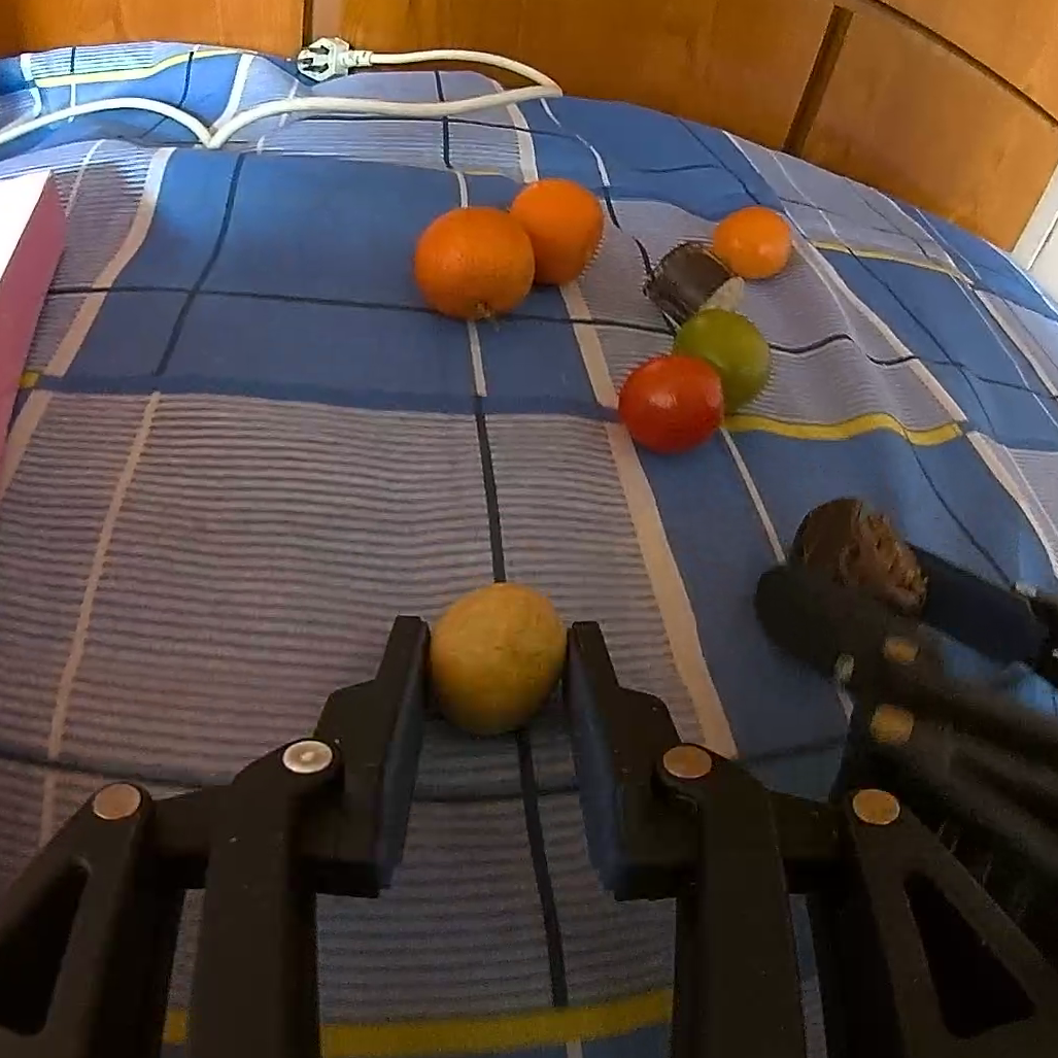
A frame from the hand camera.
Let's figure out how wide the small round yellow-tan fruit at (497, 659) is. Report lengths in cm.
2.4 cm
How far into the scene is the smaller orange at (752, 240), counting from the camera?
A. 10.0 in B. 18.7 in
A
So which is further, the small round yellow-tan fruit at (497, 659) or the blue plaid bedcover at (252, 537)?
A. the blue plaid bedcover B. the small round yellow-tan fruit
A
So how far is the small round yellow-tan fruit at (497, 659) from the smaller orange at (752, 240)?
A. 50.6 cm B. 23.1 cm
B
